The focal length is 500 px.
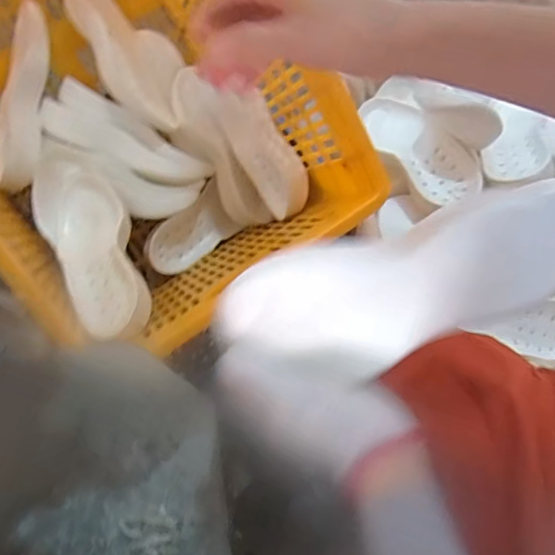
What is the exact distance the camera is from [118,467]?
650mm

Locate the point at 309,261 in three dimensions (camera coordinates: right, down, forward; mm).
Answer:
(25, -12, 399)

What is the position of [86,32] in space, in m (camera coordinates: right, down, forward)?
(-0.312, -0.397, 0.830)

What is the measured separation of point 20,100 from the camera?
32.10 inches

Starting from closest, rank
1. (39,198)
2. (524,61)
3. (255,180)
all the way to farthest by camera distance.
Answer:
(524,61) < (39,198) < (255,180)

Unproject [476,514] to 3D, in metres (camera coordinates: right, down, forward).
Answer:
(0.163, 0.196, 0.404)

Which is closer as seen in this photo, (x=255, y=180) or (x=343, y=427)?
(x=343, y=427)

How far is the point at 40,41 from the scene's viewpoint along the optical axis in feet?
2.682

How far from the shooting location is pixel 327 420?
36.8cm

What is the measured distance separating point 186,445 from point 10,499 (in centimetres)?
22.6

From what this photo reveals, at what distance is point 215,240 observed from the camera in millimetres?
964

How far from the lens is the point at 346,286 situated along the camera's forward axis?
1.339 ft

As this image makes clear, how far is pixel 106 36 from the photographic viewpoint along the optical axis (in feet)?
2.766

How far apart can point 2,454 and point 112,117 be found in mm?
537

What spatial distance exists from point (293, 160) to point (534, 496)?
1.932ft

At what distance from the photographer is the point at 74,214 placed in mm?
776

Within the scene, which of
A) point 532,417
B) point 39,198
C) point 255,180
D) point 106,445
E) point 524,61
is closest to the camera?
point 524,61

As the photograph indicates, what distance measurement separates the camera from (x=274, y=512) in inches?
38.62

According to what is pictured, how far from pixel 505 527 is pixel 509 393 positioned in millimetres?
111

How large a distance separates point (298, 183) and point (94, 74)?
377 millimetres

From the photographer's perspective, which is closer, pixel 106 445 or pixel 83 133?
pixel 106 445

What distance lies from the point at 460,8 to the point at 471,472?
348mm

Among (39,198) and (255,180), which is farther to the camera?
(255,180)
